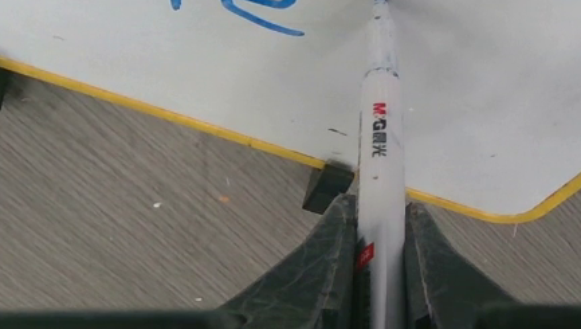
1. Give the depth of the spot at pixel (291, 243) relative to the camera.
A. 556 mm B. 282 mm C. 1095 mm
B. 282 mm
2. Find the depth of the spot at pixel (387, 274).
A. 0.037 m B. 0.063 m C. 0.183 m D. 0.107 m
D. 0.107 m
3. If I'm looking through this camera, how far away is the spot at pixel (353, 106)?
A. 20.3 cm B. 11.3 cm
A. 20.3 cm
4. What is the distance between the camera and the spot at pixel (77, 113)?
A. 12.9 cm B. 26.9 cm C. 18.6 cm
B. 26.9 cm
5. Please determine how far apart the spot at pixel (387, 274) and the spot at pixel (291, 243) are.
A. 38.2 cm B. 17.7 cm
B. 17.7 cm
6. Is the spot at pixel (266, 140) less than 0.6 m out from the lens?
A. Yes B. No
A. Yes
